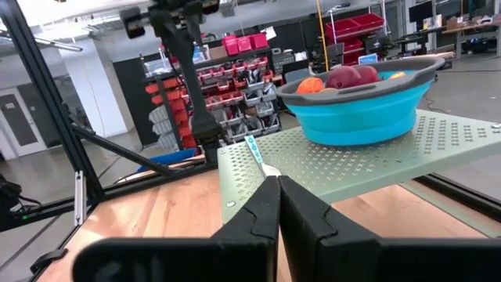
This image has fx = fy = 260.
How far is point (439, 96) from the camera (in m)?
3.682
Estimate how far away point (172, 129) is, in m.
2.709
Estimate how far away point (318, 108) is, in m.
0.271
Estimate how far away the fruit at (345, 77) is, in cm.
32.5
